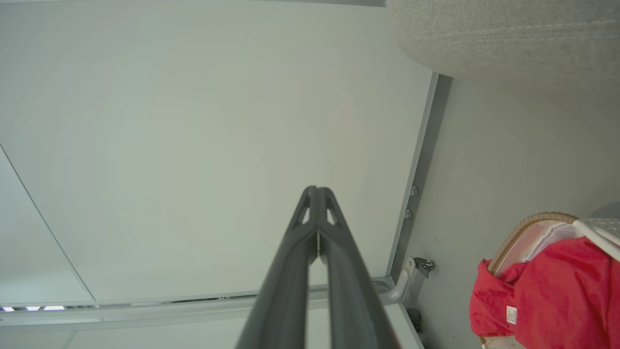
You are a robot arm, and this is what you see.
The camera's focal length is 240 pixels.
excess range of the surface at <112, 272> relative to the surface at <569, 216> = 0.570m
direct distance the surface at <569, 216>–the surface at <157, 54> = 0.828m
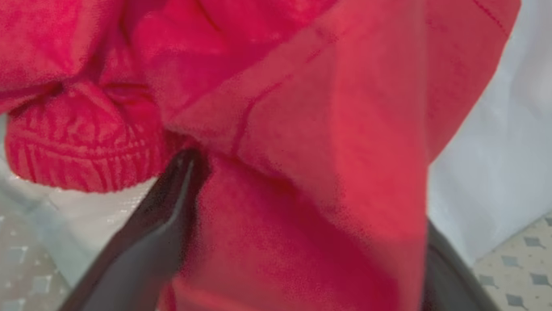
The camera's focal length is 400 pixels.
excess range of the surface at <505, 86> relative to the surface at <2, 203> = 0.031m
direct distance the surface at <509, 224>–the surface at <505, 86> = 0.060m
